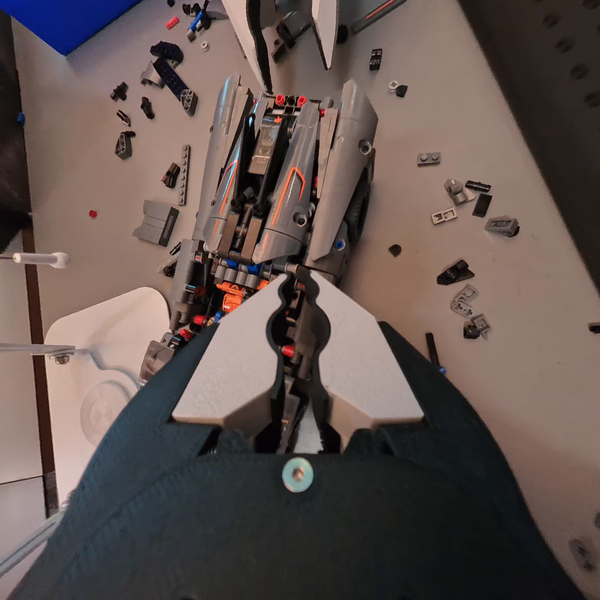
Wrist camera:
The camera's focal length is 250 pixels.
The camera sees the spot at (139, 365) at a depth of 24.9 cm.
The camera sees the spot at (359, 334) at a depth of 8.9 cm.
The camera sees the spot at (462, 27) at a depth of 20.3 cm.
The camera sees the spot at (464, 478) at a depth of 5.2 cm.
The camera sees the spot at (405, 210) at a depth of 20.1 cm.
